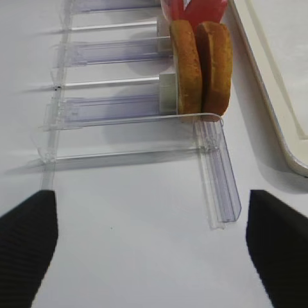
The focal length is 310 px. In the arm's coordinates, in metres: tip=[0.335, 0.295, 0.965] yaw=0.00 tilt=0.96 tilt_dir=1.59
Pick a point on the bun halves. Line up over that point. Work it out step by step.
Bun halves: pixel (203, 68)
Where the gripper would land: (157, 284)
Gap right in the picture: about 0.045 m
Gap up in the picture: about 0.164 m
Picture right, in the arm's axes = (cos(yaw), sin(yaw)) = (cos(0.00), sin(0.00)) = (1.000, 0.000)
Picture up, in the arm's axes = (-sin(yaw), cos(yaw)) = (0.000, 1.000)
Move = gap right * picture right + gap up * picture up = 0.045 * (1.000, 0.000) + 0.164 * (0.000, 1.000) = (0.045, 0.164) m
New position = tip + move = (0.335, 0.295) + (0.045, 0.164) = (0.380, 0.459) m
Length of the move = sqrt(0.045^2 + 0.164^2) = 0.170 m
Lined up to begin with (within 0.02 m)? 0.170 >= 0.02, so no
